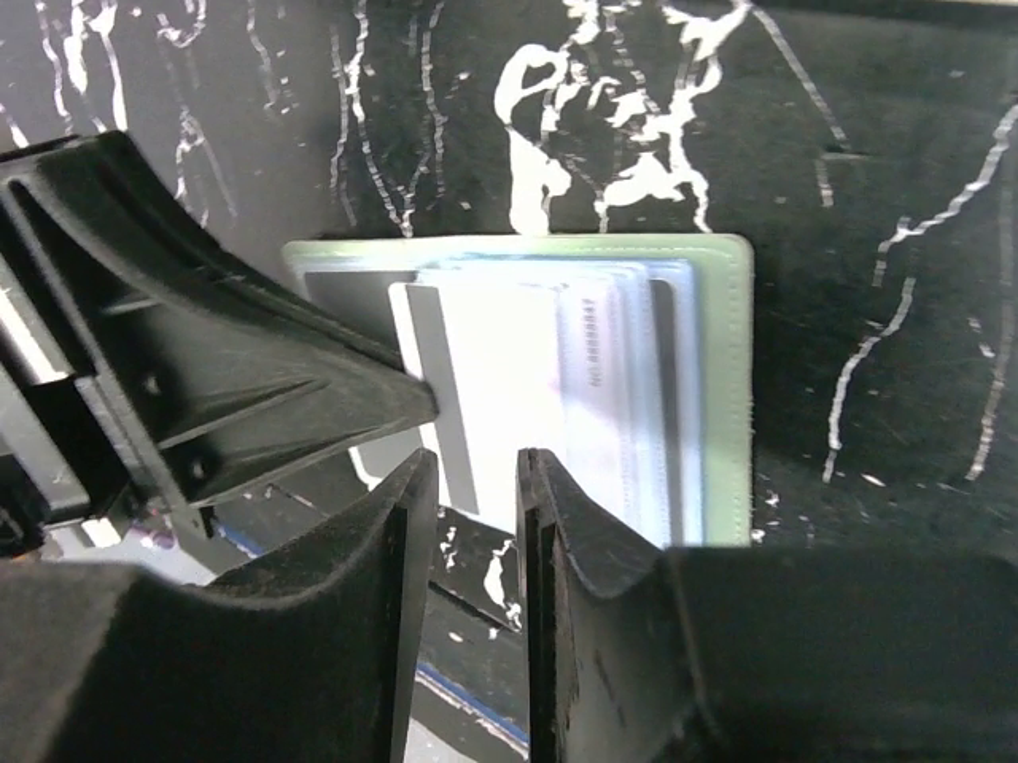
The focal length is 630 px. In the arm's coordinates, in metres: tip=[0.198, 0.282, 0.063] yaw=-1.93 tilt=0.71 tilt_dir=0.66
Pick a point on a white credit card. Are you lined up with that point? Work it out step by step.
White credit card: pixel (501, 398)
Where the gripper would land if lowered vertically: (555, 394)
Offset right in the image ≈ -0.016 m
Offset up in the image ≈ -0.007 m
Image right, in the arm's axes = (cos(yaw), sin(yaw)) = (cos(-1.93), sin(-1.93)) = (-0.352, -0.936)
Image up, in the arm's axes = (-sin(yaw), cos(yaw)) = (0.936, -0.352)
Move = offset right * image right + offset up * image up = -0.016 * (-0.352, -0.936) + (-0.007) * (0.936, -0.352) = (-0.001, 0.017) m
Target = tip + move = (0.198, 0.282) + (-0.001, 0.017) = (0.197, 0.299) m
Length of the move = sqrt((-0.001)^2 + 0.017^2) = 0.017 m
Lined up (within 0.02 m)? 0.017 < 0.02, so yes
